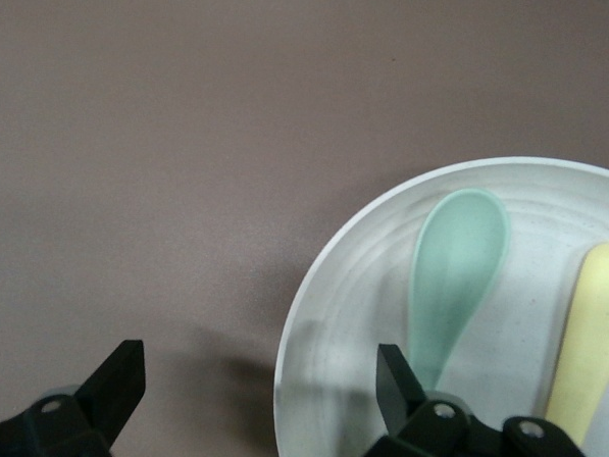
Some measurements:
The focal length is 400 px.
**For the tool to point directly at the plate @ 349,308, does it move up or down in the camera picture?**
Up

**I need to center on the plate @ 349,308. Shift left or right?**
Right

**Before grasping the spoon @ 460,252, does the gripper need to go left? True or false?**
False

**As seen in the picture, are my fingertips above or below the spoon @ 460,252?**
Below

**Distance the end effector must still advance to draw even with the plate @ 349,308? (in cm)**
3 centimetres

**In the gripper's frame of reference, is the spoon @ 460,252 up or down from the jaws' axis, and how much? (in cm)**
4 centimetres up

